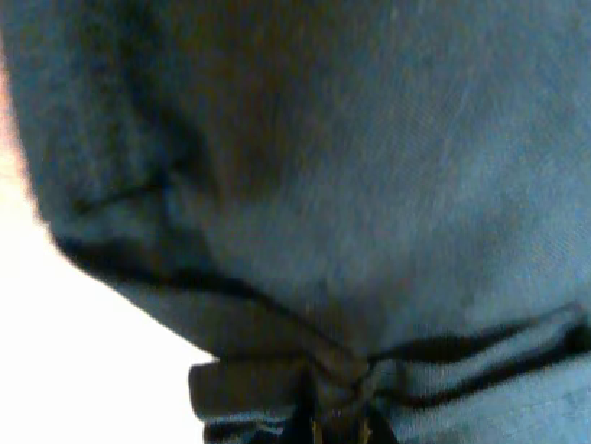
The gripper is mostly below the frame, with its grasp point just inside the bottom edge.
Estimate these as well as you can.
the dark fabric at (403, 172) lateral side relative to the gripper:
right
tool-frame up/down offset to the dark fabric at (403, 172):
up 4.7 centimetres
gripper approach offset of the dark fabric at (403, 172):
2.0 centimetres
